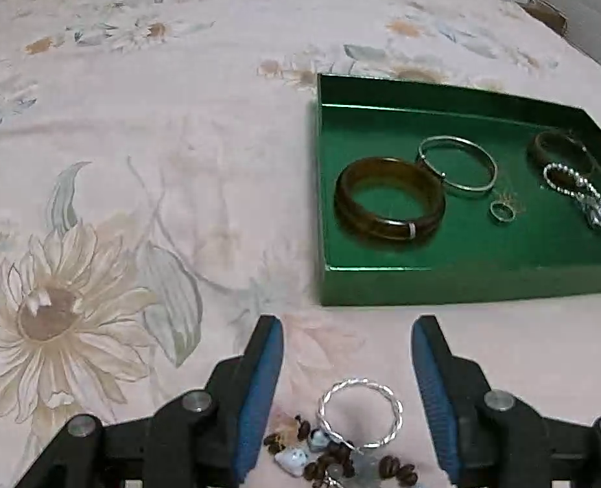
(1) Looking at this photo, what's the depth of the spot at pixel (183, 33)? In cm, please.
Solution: Roughly 46.6 cm
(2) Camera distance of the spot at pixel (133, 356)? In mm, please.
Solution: Roughly 188 mm
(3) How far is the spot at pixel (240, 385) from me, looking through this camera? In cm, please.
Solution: Roughly 9.0 cm
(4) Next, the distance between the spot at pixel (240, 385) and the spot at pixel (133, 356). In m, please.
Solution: Roughly 0.124 m
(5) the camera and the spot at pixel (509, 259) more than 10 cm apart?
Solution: Yes
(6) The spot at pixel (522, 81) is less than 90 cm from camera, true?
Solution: Yes
